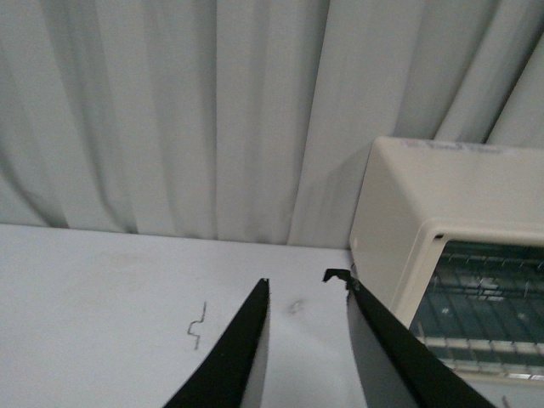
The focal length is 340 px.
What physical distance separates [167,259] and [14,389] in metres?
0.233

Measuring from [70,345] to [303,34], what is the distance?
1.474 feet

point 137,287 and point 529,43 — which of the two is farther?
point 137,287

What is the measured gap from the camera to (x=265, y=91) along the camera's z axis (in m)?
0.413

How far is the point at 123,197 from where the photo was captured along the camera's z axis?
52.6 centimetres

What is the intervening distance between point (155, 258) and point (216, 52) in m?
0.315

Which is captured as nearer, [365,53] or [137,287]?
[365,53]

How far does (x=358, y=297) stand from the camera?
0.292 ft

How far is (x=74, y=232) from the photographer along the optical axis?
56.7cm

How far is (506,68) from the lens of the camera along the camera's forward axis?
39.8cm

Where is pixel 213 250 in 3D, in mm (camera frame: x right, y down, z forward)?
(-94, 67, 552)

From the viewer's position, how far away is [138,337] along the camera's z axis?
411 millimetres

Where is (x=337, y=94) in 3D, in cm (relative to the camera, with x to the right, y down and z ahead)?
(7.9, -13.8, 40.9)

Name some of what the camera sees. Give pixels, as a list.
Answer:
- oven (451,213)

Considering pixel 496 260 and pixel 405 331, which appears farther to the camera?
pixel 496 260

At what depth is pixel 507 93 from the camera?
417mm

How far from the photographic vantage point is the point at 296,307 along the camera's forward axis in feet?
1.518

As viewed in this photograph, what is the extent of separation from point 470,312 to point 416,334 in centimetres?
8.9
